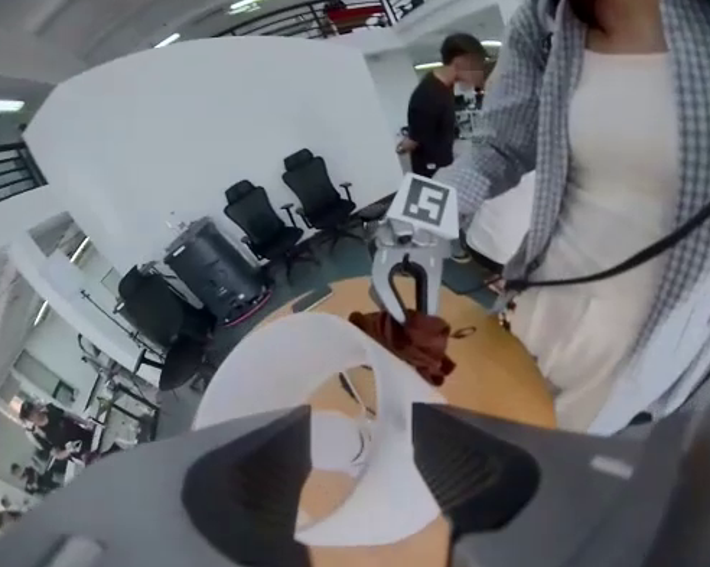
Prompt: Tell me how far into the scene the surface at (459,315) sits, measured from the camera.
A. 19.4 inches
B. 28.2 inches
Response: A

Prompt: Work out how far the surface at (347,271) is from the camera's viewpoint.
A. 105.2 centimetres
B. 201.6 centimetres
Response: B

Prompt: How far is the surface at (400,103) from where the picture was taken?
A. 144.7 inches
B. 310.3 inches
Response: A

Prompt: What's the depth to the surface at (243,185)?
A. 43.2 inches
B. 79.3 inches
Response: B

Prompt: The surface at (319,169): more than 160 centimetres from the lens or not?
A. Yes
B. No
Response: A

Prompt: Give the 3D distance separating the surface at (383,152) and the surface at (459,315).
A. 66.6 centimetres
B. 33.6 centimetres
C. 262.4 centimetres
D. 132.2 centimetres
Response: C

